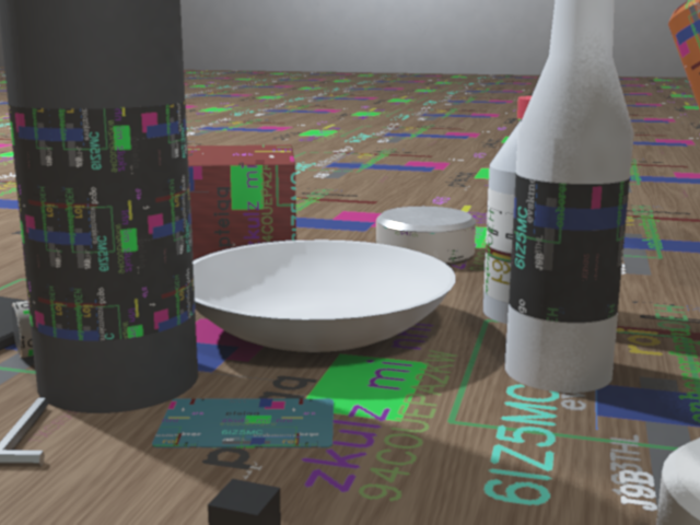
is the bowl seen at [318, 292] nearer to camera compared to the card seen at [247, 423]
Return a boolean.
false
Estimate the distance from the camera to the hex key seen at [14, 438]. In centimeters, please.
40.6
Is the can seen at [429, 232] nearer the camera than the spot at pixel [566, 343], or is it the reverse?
spot at pixel [566, 343]
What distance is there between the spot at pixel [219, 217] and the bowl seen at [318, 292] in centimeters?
10.4
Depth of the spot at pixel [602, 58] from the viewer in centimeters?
43.9
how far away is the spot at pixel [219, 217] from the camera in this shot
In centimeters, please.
65.9
